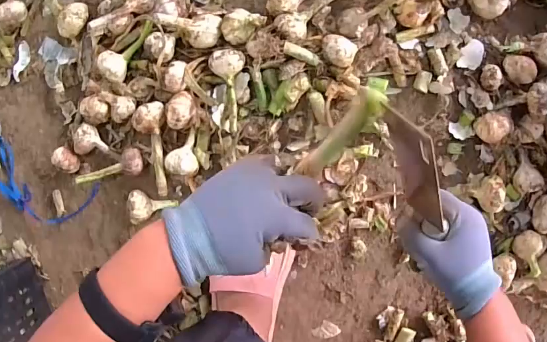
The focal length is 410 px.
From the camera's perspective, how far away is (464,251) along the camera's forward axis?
1.080 feet

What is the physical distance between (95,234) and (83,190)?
2.85 inches

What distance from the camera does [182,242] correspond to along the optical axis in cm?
31.3

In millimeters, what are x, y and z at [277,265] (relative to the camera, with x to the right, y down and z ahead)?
(4, 123, 525)

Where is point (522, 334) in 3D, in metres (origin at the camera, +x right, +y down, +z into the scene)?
(0.235, 0.148, 0.311)

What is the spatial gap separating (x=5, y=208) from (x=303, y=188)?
1.819 feet

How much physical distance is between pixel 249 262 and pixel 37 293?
18.80 inches

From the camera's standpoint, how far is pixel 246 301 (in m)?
0.492

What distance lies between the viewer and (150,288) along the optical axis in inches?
11.79

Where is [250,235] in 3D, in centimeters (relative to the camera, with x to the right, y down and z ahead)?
(-1.9, 5.0, 31.9)

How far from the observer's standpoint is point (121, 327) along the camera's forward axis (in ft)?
0.982

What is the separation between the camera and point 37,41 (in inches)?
22.75

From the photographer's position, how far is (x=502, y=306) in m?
0.318

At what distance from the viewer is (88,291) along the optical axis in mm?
300

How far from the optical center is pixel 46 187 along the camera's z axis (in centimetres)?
59.6
